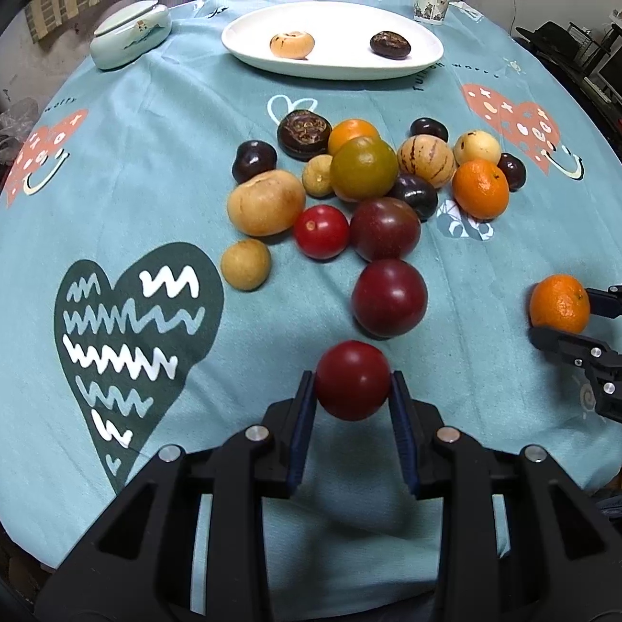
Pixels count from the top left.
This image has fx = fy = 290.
- What distance is there between the dark red plum at (388,297) and the white plate at (331,72) (inches)? Leave out the unit.
= 8.2
- Of the small red tomato and the dark red plum, which lies nearer to the camera?
= small red tomato
- What's the camera's distance to the white plate (inches)? Leave out the unit.
= 7.7
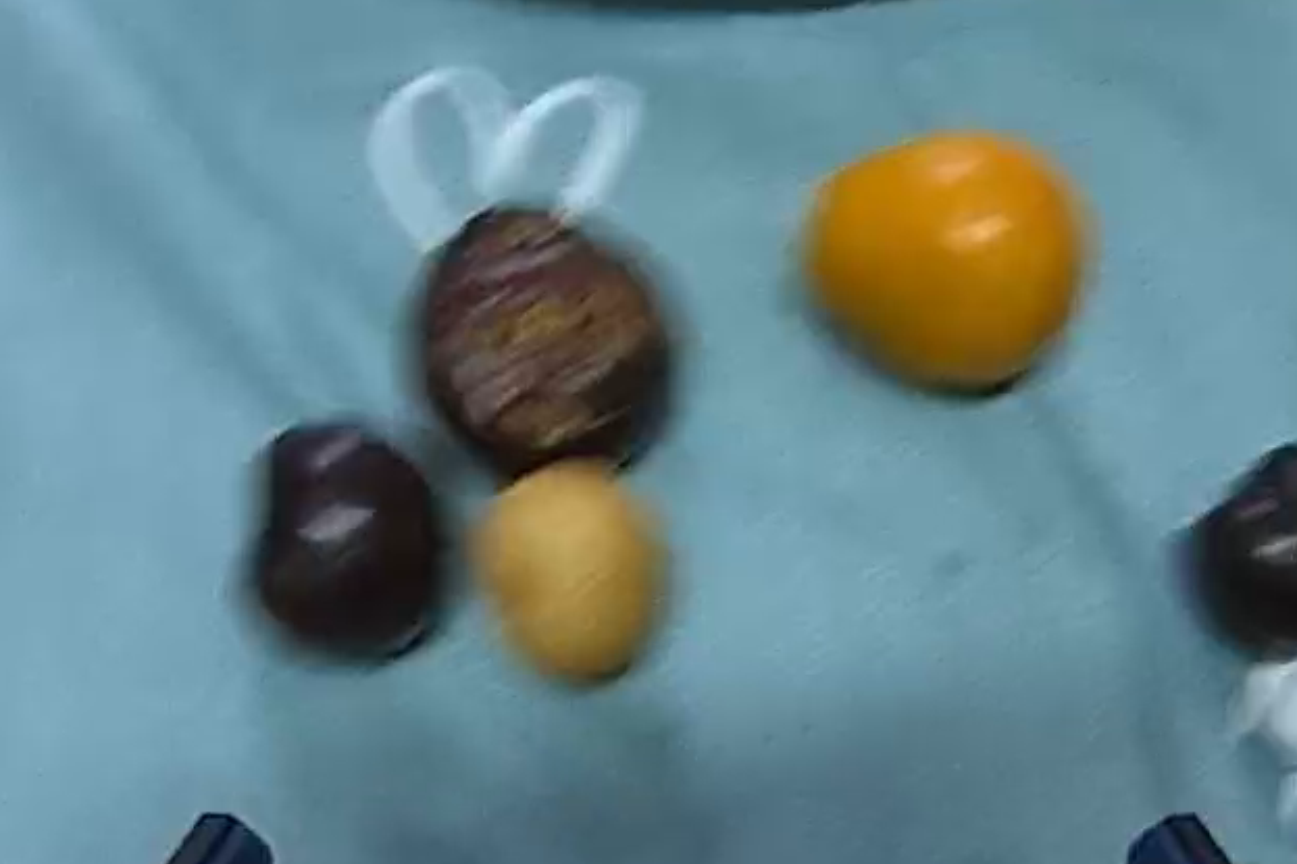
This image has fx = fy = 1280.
- What distance is there between the orange fruit at (946,259) and the dark round passion fruit at (544,336) (inches)? Leave out the unit.
= 2.3
- What's the camera's distance to the small tan fruit at (575,571) (inches)? Leave out the unit.
= 6.4
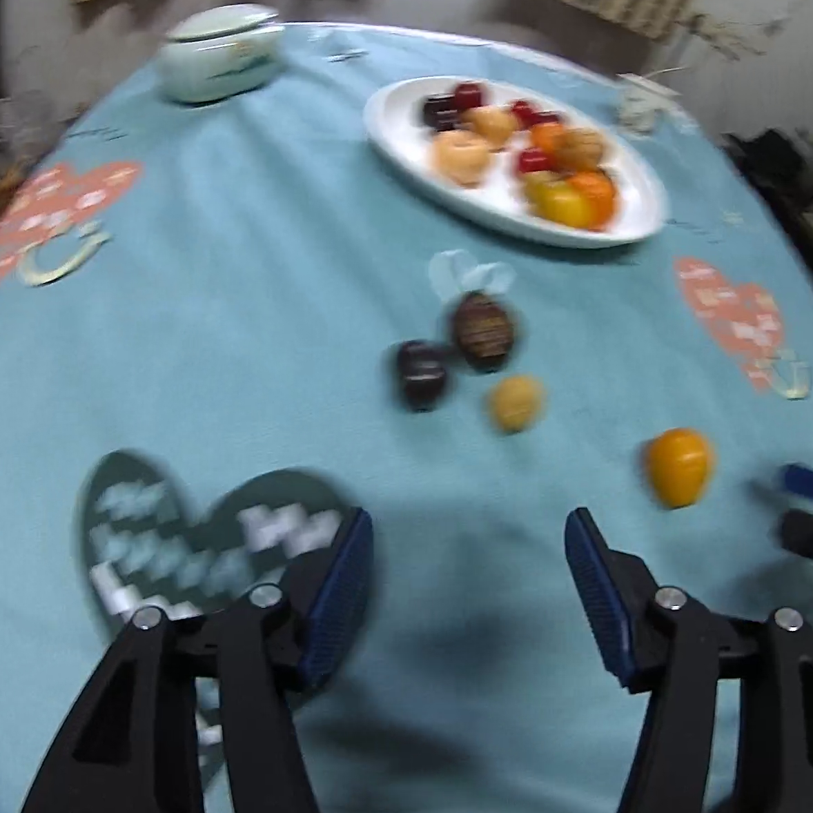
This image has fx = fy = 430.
- What distance is there between the yellow fruit at (517,402) and the orange fruit at (679,466) (inches)? Leave out the unit.
= 3.7
- What's the camera's distance to the yellow fruit at (517,402) (inches)? Leave out the unit.
= 7.7
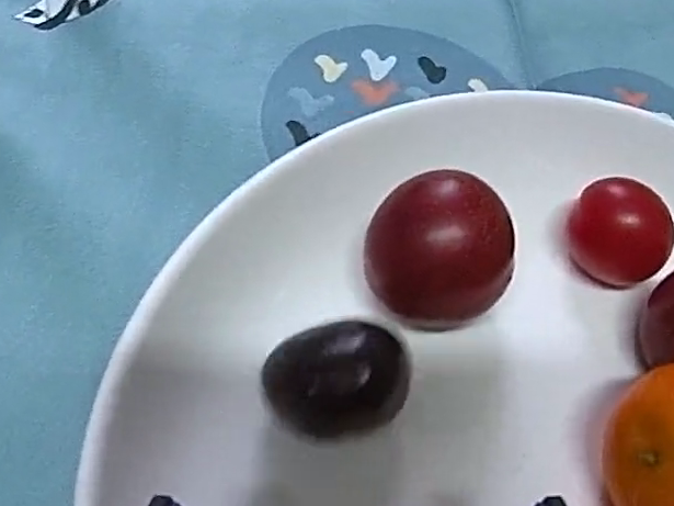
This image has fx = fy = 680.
- What distance is there between the black plum at (337,377) and the white plate at (159,337) (inches)? Leave out the unit.
= 1.7
- What's the camera's distance to the small red tomato (inches)? Leave out the unit.
= 7.0
